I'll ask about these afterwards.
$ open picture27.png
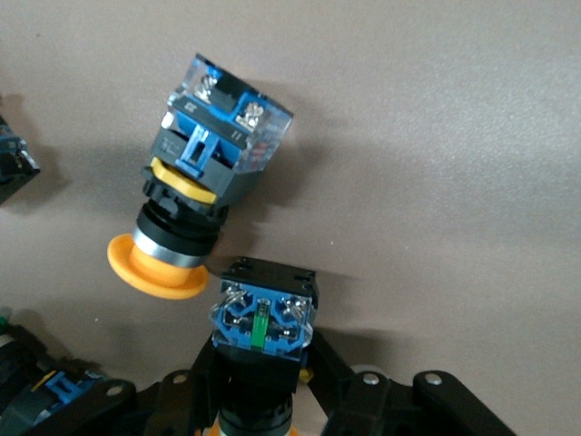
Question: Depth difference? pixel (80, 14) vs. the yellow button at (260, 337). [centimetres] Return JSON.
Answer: {"estimate_cm": 2.2}

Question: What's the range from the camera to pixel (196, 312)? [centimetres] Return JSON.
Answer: {"estimate_cm": 15.8}

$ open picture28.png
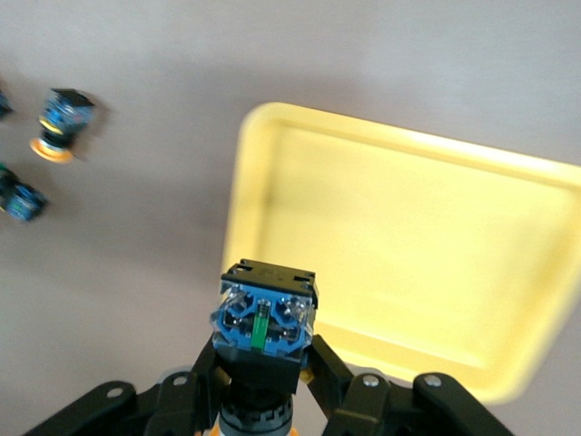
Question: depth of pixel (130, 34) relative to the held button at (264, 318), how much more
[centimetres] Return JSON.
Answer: {"estimate_cm": 24.3}

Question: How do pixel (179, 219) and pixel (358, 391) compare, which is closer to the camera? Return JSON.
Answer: {"estimate": "pixel (358, 391)"}

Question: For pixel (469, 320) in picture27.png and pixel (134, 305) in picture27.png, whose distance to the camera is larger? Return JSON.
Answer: {"estimate": "pixel (134, 305) in picture27.png"}

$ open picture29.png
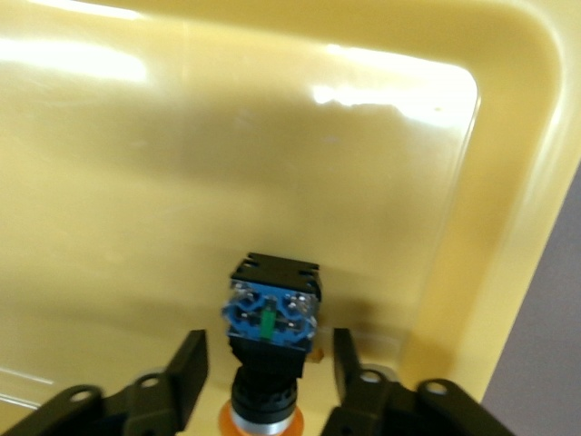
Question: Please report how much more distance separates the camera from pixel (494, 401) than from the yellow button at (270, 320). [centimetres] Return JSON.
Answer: {"estimate_cm": 2.6}

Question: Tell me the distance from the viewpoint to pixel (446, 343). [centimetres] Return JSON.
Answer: {"estimate_cm": 13.4}

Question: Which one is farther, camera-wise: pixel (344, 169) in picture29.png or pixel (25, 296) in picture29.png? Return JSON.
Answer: {"estimate": "pixel (25, 296) in picture29.png"}

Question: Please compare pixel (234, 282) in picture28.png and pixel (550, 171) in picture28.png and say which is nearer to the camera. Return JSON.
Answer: {"estimate": "pixel (234, 282) in picture28.png"}

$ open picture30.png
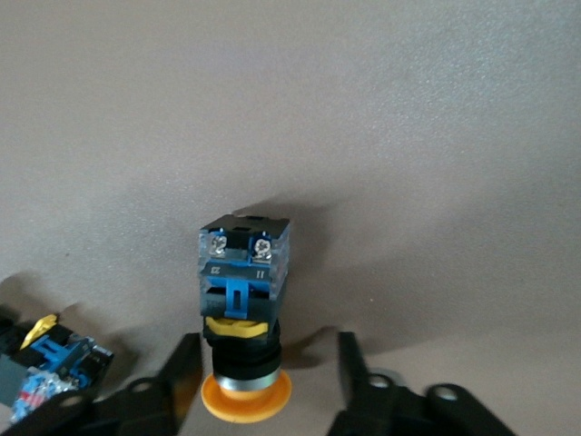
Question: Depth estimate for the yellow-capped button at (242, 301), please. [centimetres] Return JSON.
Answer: {"estimate_cm": 12.9}

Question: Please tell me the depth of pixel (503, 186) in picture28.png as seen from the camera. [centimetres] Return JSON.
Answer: {"estimate_cm": 32.6}

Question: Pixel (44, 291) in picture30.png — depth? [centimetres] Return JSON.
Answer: {"estimate_cm": 18.0}

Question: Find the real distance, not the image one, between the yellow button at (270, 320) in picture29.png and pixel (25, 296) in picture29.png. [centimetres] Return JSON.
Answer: {"estimate_cm": 14.2}

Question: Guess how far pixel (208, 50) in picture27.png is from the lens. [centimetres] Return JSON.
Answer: {"estimate_cm": 13.6}

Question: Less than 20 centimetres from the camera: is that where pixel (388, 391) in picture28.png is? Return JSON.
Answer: {"estimate": true}

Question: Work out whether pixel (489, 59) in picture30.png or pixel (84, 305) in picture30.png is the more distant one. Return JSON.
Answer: {"estimate": "pixel (84, 305) in picture30.png"}

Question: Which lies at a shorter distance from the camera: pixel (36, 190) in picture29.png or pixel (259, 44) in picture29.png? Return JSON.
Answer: {"estimate": "pixel (259, 44) in picture29.png"}

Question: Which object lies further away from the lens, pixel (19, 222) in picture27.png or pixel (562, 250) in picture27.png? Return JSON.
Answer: {"estimate": "pixel (19, 222) in picture27.png"}

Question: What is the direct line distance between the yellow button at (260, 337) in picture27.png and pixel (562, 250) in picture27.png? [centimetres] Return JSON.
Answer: {"estimate_cm": 11.4}

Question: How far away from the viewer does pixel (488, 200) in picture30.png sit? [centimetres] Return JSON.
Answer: {"estimate_cm": 14.4}

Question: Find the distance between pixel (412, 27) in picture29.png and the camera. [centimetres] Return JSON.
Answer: {"estimate_cm": 11.3}

